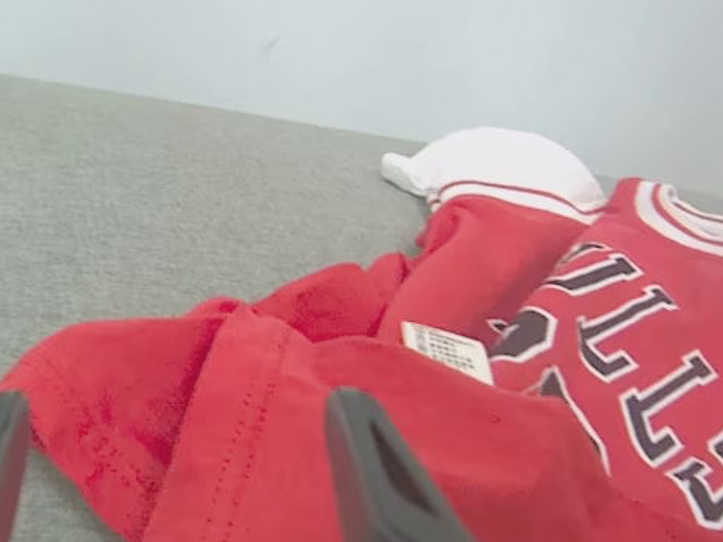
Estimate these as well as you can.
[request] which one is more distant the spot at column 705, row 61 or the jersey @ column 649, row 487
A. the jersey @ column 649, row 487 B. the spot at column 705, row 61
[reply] B
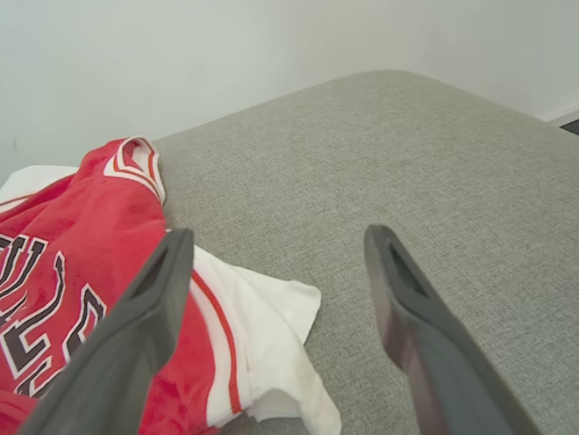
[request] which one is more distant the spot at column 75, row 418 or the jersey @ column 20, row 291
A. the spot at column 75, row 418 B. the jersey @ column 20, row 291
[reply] B
